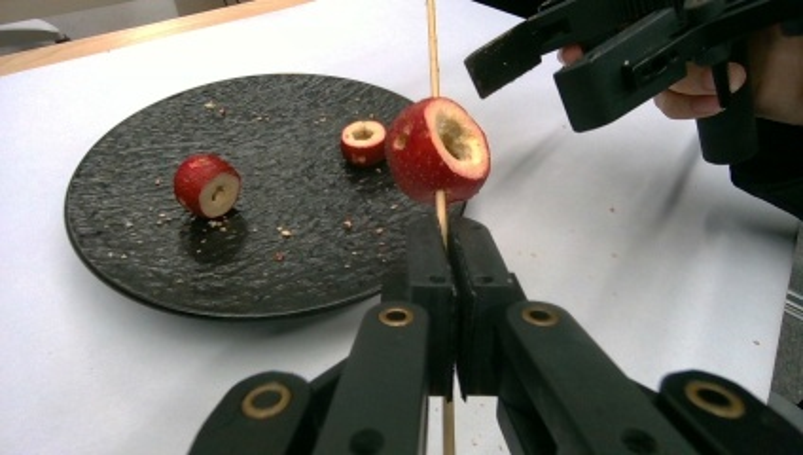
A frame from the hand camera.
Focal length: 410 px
**Question:** Before the grasp: does the fruit slice at pixel (x=207, y=181) fit within a 4.4 cm grip aperture? Return JSON.
**Answer:** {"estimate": true}

**Question:** What's the depth to the fruit slice at pixel (x=207, y=181), in centimeters? Return JSON.
**Answer:** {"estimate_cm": 19.5}

